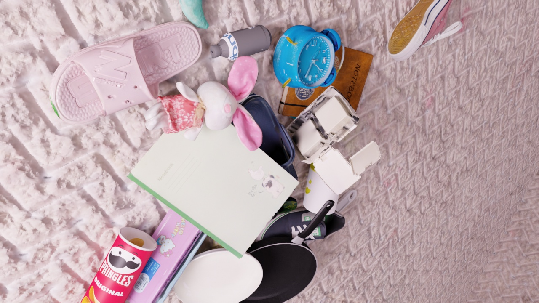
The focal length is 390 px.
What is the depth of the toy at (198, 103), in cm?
61.9
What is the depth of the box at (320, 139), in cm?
75.9
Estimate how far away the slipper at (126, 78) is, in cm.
55.3
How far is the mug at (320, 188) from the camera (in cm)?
91.3
